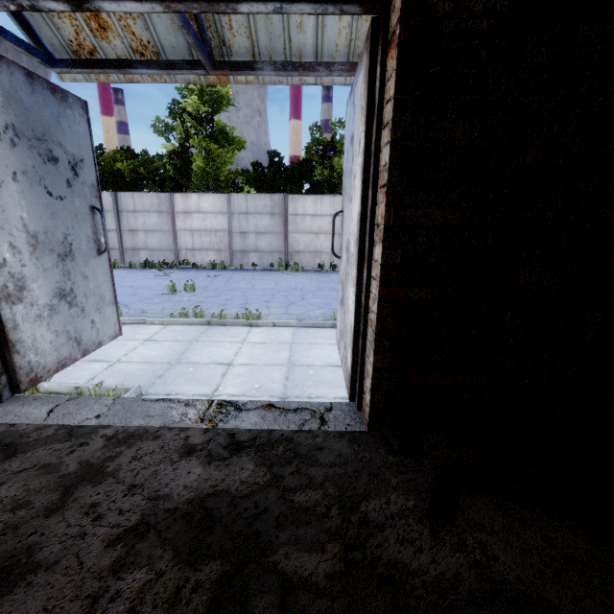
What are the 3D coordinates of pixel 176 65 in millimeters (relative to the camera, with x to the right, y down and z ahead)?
(-1191, -2194, 2791)

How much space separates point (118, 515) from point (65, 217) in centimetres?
231

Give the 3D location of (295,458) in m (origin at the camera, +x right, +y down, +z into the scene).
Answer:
(-0.06, 0.78, 1.59)

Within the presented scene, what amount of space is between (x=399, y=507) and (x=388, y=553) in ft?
0.71

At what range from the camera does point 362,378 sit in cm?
193

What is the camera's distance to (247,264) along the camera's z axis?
53.4 feet

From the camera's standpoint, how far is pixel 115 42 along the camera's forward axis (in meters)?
2.70

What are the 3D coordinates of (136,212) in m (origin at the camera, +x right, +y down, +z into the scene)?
(-8.76, -4.86, 15.79)

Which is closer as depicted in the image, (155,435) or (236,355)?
(155,435)

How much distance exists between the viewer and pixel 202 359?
5.49 meters

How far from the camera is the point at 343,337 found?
98.0 inches

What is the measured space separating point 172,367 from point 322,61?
4.67m

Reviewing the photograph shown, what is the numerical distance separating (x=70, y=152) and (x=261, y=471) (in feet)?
9.42

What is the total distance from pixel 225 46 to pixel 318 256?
13416 millimetres

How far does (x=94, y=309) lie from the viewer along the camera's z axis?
9.27ft

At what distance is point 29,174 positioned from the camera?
2.15 meters

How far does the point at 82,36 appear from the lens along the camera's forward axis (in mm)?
2664

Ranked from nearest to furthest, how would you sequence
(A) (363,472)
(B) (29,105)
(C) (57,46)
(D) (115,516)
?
(D) (115,516), (A) (363,472), (B) (29,105), (C) (57,46)

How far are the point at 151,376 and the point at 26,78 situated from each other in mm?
3861

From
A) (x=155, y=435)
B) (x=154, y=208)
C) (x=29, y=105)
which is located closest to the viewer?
(x=155, y=435)

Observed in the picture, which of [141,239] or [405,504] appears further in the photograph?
[141,239]

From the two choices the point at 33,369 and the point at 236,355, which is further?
the point at 236,355

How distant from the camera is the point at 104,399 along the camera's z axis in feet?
6.82
